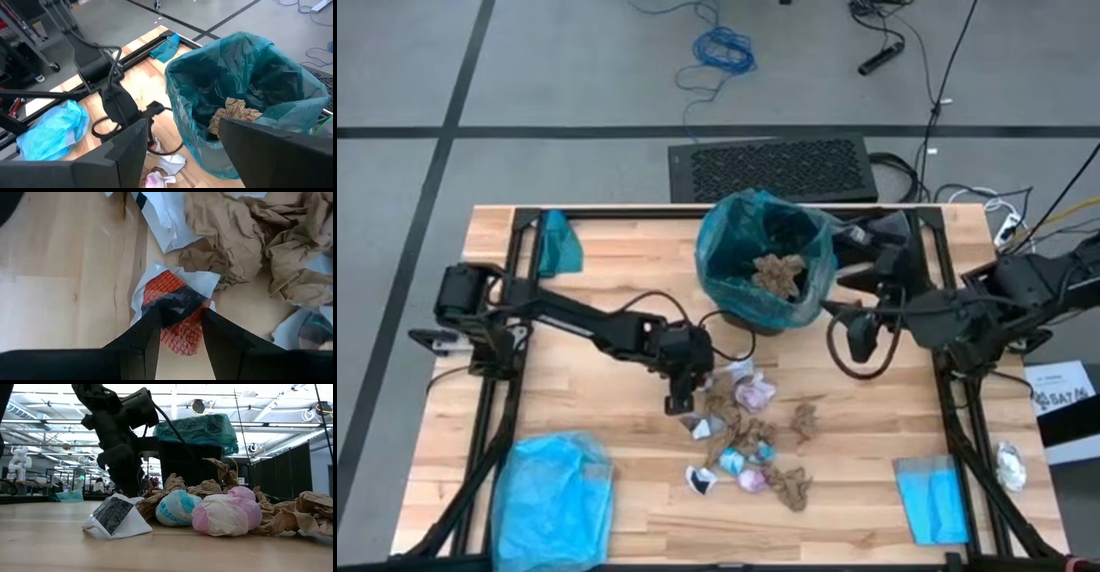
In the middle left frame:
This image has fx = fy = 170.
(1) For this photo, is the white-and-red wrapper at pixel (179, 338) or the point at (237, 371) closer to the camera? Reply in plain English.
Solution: Should be the point at (237, 371).
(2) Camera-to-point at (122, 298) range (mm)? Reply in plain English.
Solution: I'd estimate 117 mm.
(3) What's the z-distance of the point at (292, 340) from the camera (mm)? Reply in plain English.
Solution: I'd estimate 119 mm.
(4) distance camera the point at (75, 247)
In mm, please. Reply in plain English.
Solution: The depth is 118 mm.
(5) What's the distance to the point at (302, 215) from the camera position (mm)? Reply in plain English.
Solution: Roughly 101 mm.
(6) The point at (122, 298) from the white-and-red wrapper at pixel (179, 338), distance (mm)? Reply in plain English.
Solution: About 48 mm.
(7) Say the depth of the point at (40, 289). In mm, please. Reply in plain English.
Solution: Around 114 mm.
